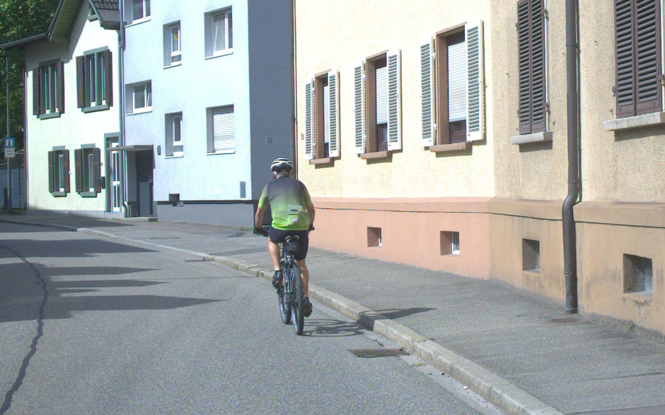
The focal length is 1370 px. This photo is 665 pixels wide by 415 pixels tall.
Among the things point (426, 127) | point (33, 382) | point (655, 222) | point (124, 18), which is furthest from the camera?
point (124, 18)

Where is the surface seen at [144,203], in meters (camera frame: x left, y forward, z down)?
(6.28, 45.91, -0.14)

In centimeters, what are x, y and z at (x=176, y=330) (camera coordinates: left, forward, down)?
(157, 1386, 124)

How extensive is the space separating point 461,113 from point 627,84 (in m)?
6.91

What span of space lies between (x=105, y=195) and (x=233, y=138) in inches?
388

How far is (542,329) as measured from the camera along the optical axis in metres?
12.4

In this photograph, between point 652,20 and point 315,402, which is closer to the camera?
point 315,402

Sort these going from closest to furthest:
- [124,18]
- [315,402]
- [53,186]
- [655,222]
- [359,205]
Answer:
[315,402], [655,222], [359,205], [124,18], [53,186]

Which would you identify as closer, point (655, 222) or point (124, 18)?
point (655, 222)

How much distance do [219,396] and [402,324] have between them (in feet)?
13.9

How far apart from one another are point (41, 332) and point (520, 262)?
5.59 meters

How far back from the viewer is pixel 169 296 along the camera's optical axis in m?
18.0

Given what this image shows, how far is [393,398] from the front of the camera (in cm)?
972

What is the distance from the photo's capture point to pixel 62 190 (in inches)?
2060

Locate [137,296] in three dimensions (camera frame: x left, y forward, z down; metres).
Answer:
(2.54, 17.93, 1.16)

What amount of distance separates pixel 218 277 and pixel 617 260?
9928 mm

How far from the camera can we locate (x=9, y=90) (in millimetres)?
68863

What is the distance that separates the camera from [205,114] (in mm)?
41366

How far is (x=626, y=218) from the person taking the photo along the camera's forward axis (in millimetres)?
11973

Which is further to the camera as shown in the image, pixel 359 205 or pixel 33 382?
pixel 359 205

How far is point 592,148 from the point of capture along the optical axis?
13.3m

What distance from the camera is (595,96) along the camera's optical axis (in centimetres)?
1317

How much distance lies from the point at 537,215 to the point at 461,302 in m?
1.28
